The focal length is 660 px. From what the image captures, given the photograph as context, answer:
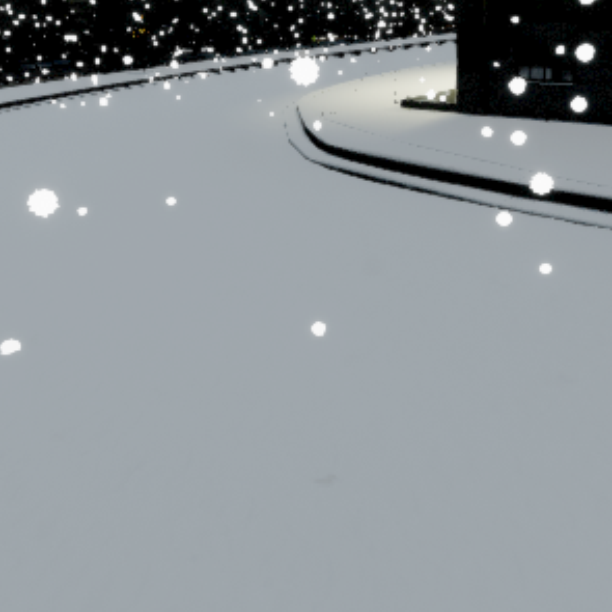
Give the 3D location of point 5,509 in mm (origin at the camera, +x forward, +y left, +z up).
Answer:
(4137, 1696, -1102)

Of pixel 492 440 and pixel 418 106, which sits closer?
pixel 492 440

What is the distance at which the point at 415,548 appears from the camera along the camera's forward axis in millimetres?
3571

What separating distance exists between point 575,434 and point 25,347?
4459 mm

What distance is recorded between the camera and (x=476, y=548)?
11.6 ft

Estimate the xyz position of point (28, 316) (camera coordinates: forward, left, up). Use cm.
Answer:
(659, 263, -3)

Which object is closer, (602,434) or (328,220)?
(602,434)

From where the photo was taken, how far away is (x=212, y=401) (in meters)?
4.95

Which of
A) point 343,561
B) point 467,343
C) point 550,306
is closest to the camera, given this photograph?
point 343,561

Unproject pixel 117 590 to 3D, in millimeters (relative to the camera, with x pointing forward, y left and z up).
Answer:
(3536, 893, -1317)

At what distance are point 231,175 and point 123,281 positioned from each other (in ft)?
15.2

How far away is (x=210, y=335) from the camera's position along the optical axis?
19.3 feet

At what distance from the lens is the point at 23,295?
7.07 m

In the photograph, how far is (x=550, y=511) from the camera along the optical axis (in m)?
3.69

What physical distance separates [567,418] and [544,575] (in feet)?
4.32

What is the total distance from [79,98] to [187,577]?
25134 millimetres

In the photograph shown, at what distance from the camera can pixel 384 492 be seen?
156 inches

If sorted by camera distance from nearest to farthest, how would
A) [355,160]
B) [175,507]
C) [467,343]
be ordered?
[175,507], [467,343], [355,160]

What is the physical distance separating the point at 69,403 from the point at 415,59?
3036 cm

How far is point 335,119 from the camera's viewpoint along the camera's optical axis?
47.3 ft

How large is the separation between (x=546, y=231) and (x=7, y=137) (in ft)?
48.2

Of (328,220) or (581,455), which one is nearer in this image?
(581,455)

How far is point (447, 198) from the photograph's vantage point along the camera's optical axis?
29.9 ft
